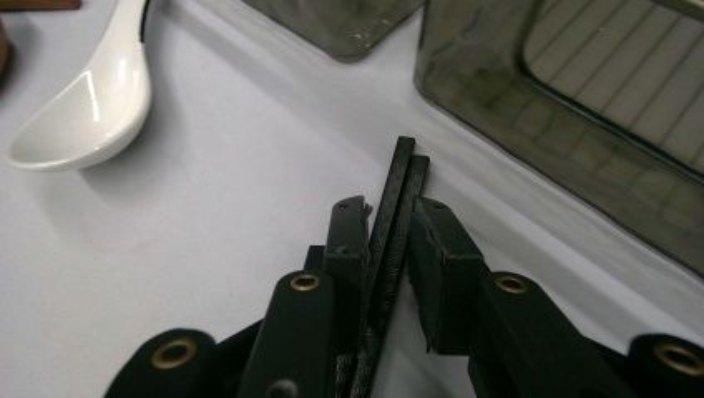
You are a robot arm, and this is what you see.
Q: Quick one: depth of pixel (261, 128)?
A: 13.6 centimetres
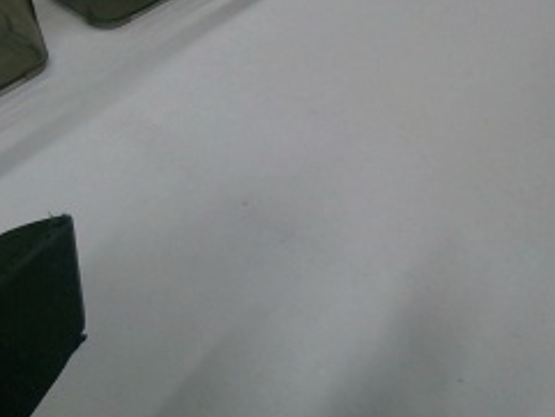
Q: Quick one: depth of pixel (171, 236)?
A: 15.4 centimetres
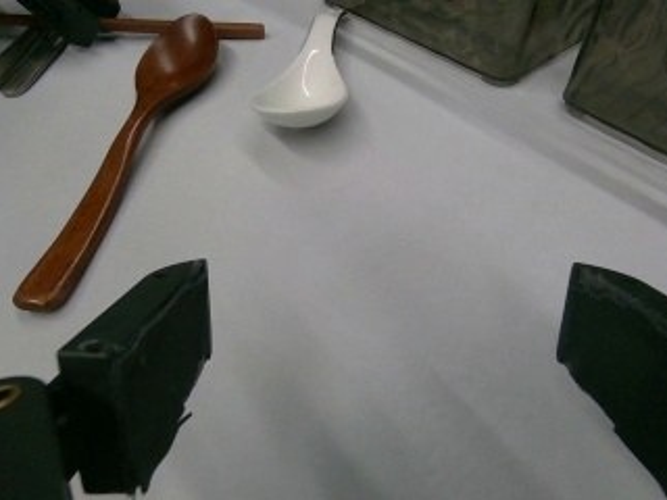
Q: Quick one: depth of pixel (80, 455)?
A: 6.4 centimetres
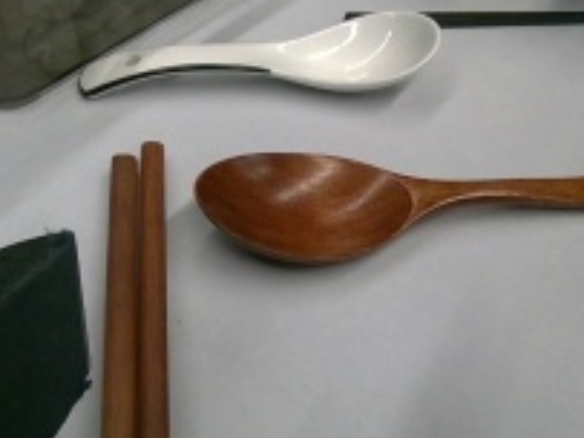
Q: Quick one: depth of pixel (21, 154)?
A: 20.9 centimetres
